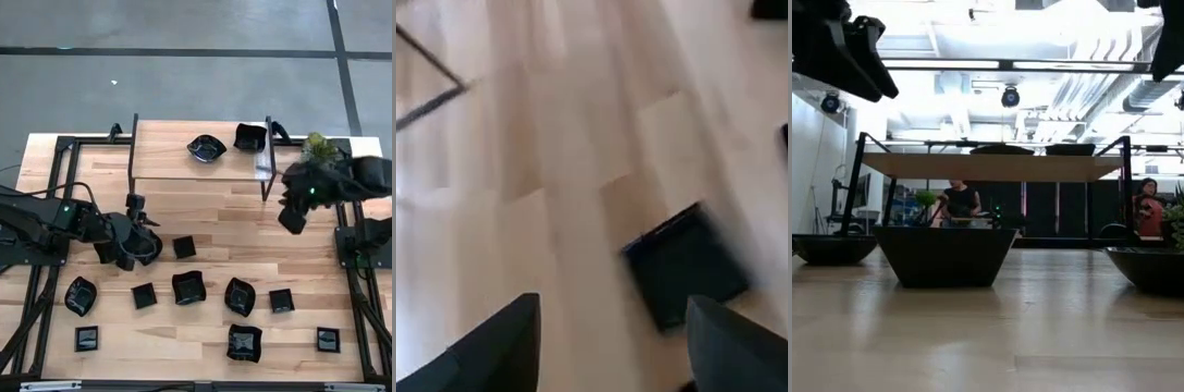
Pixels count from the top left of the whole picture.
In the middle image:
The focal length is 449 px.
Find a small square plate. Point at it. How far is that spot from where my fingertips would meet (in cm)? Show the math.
Where the fingertips would meet: pixel (621, 319), depth ≈ 11.0 cm
Small square plate: pixel (683, 266), depth ≈ 28.5 cm
Ahead = object depth - fingertip depth = 28.5 - 11.0 = 17.5 cm
Right of the fingertips ≈ 5.6 cm
Down from the fingertips ≈ -0.4 cm
Distance = √(ahead² + right² + down²) = √(17.5² + 5.6² + (-0.4)²) = 18.4 cm
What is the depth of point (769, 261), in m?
0.268
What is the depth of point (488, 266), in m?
0.365
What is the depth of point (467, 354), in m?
0.072
